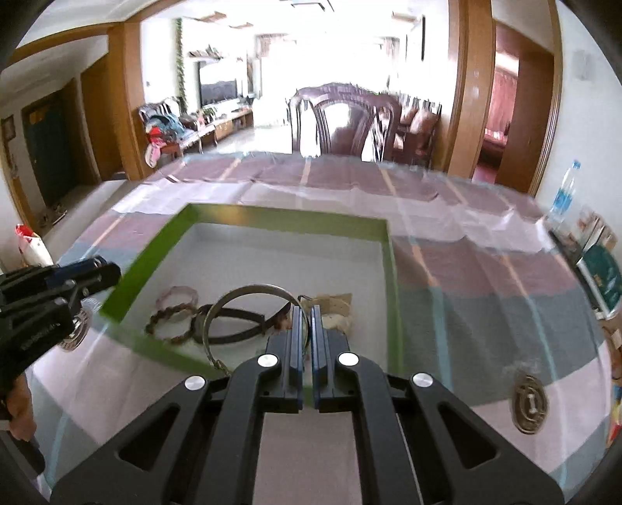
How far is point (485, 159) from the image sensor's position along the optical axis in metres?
2.86

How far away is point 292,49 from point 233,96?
1.78 meters

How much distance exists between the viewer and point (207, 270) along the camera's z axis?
0.30 m

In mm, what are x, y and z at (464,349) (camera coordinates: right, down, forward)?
(179, 110, 213)

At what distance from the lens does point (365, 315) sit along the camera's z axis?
252 millimetres

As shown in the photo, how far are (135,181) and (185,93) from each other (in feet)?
5.25

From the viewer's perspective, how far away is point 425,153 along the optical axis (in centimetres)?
214.0

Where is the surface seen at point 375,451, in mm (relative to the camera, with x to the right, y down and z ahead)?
(15, 44, 38)

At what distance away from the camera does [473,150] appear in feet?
5.24

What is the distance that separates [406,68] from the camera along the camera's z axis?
124.52 inches

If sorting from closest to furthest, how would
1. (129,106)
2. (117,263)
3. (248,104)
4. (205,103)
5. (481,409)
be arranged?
(481,409), (117,263), (129,106), (205,103), (248,104)

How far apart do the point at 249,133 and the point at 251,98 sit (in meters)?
1.40

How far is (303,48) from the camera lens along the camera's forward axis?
12.711 ft

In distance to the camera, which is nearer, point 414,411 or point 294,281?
point 414,411

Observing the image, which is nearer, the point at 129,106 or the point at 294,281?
the point at 294,281

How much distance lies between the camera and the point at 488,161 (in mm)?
2855

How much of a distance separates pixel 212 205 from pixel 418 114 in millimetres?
2733
